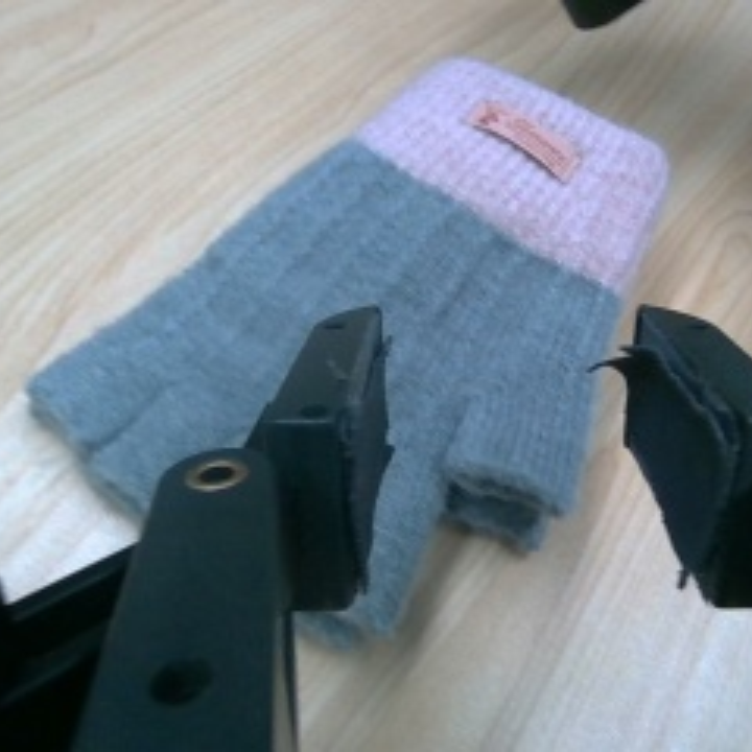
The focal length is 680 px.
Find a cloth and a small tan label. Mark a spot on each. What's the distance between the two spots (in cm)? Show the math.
Cloth: pixel (465, 220), depth ≈ 17.1 cm
Small tan label: pixel (553, 151), depth ≈ 18.0 cm
Difference across the image ≈ 3.1 cm
Depth difference = 18.0 - 17.1 = 0.9 cm
Total distance = √(difference across the image² + depth difference²) = √(3.1² + 0.9²) = 3.2 cm
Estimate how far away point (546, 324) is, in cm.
16.8
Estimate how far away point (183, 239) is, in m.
0.193
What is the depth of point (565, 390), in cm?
16.2
